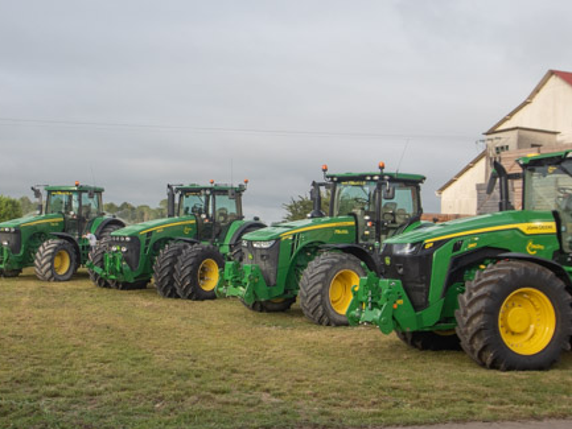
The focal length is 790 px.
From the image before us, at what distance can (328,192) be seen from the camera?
14376 mm

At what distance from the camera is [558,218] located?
33.4 feet

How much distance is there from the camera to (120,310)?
13.6 metres

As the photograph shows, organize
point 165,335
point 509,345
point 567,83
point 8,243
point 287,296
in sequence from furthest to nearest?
point 567,83 > point 8,243 > point 287,296 > point 165,335 > point 509,345

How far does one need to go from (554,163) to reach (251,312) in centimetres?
587

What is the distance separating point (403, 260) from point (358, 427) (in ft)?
11.1

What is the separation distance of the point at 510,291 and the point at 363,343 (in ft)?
7.61

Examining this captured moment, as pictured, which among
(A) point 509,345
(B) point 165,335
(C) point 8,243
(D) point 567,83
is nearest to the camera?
(A) point 509,345

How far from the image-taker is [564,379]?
29.1 ft

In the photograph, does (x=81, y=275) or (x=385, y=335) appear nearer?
(x=385, y=335)

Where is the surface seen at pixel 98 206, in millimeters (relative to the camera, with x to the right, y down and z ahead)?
(-5012, -215, 20737)

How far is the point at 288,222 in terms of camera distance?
14.4 meters

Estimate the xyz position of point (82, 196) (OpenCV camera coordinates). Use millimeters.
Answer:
(-5384, -495, 20487)

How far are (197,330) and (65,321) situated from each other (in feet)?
6.94

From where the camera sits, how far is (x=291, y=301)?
561 inches

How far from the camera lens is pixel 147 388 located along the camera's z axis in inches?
292

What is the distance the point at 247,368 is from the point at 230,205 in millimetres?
9651

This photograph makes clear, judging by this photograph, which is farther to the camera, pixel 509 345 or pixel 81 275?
pixel 81 275

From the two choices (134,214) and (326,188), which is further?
(134,214)

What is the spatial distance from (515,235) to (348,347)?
242cm

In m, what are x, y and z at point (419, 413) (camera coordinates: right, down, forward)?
(1.11, 1.71, 7.03)

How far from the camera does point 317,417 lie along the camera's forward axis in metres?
6.65

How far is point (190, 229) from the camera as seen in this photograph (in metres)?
17.9
